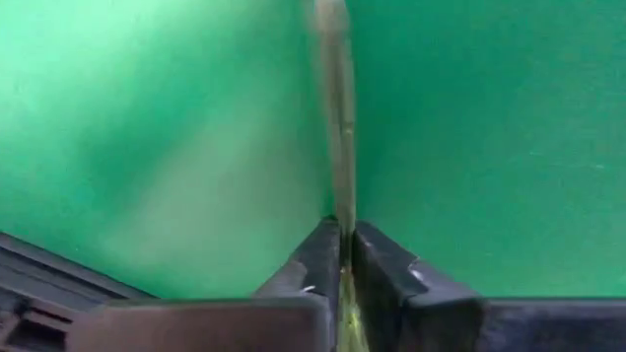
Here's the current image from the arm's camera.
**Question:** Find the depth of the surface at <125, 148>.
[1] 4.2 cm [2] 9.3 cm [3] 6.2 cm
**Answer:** 2

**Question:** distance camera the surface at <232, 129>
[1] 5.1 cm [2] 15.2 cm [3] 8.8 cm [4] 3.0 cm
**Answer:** 3

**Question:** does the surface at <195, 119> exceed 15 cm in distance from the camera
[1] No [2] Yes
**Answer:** 1

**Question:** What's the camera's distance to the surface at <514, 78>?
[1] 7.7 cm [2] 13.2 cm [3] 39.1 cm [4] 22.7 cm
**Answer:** 1

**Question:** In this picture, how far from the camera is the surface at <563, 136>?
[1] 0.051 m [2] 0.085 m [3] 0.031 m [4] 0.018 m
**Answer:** 2

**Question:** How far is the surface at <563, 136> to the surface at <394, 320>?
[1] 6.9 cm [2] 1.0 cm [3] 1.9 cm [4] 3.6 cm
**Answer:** 1

